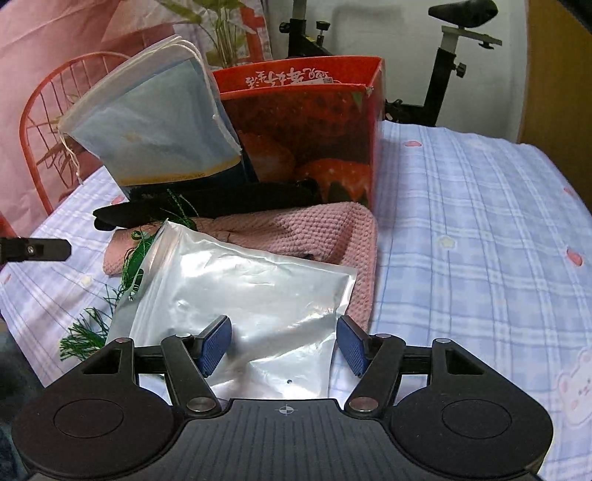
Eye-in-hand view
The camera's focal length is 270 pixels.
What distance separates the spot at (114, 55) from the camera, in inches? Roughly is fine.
19 inches.
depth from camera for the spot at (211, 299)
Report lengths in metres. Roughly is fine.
0.15 metres.
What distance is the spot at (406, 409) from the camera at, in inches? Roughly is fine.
2 inches.
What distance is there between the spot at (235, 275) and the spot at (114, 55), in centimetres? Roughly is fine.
75 centimetres.
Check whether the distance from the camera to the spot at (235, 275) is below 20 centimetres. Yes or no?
Yes.
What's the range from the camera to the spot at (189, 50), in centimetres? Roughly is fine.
11 centimetres.
